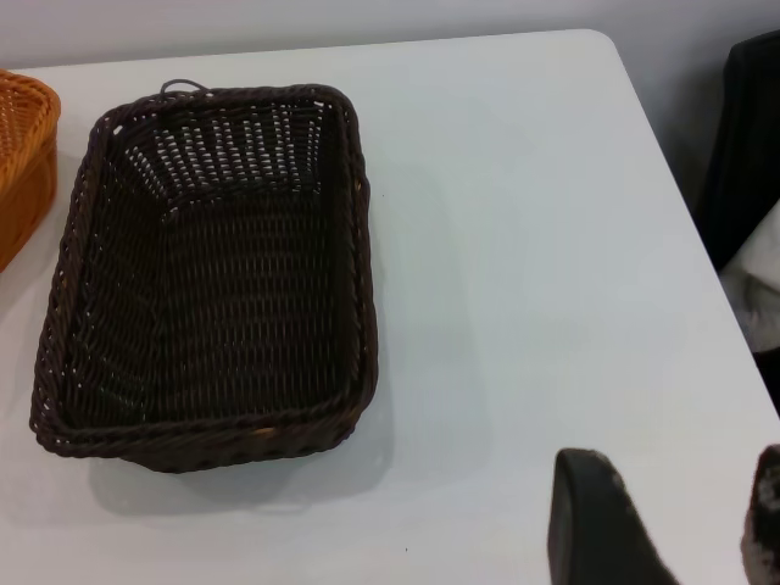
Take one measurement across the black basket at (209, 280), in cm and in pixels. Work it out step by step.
Actual span ≈ 21.1 cm
Opposite edges: (54, 271), (372, 283)
Apparent span = √((372 − 54)² + (283 − 271)²) = 318 px
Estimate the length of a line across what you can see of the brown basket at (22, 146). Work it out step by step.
Actual span ≈ 14.0 cm
Opposite edges: (30, 77), (30, 238)
Apparent span = 238 − 77 = 161 px
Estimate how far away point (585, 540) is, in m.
0.098
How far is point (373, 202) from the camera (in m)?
0.645
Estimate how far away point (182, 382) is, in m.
0.538
